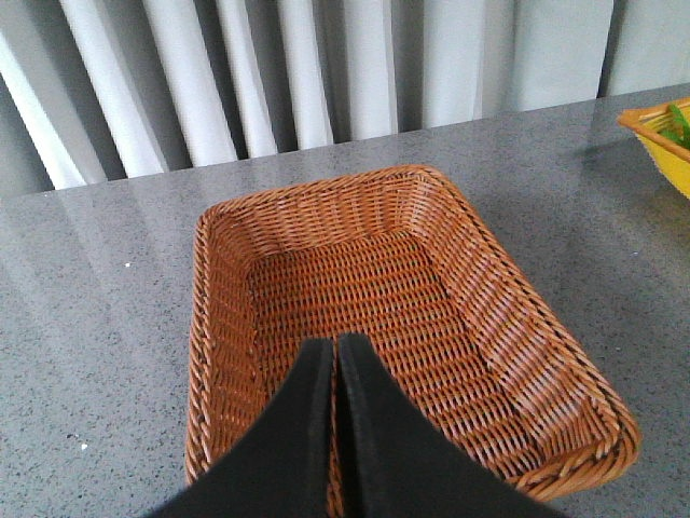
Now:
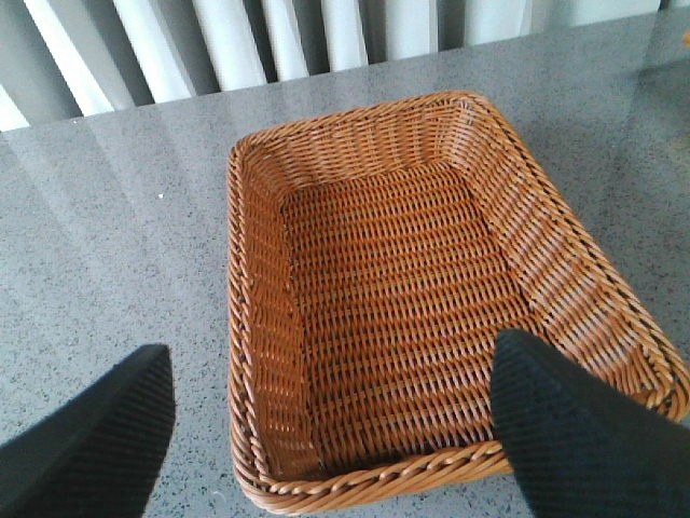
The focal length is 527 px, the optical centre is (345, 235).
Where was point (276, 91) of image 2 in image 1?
[246, 166]
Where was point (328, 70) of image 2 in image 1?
[296, 148]
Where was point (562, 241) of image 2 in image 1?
[513, 300]
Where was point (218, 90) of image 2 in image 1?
[190, 165]
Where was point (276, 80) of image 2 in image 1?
[247, 157]
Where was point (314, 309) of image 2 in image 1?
[276, 372]
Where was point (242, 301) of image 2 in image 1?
[203, 362]
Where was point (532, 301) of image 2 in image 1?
[489, 361]
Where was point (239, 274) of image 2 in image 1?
[202, 336]
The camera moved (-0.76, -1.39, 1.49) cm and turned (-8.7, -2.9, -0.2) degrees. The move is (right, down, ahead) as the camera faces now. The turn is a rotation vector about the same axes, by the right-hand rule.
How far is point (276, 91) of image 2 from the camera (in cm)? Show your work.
Match in image 1: (246, 166)
Lens distortion: small
With the camera's turn undone = (246, 166) rotated by (8.7, 2.9, 0.2) degrees = (271, 83)
Shift in y = 83 - 91 = -8 px, too small to triangulate
Estimated depth ≈ 66.0 cm
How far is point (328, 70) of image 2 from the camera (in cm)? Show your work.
Match in image 1: (296, 148)
Lens distortion: small
With the camera's turn undone = (296, 148) rotated by (8.7, 2.9, 0.2) degrees = (322, 63)
Shift in y = 63 - 70 = -7 px, too small to triangulate
Estimated depth ≈ 70.2 cm
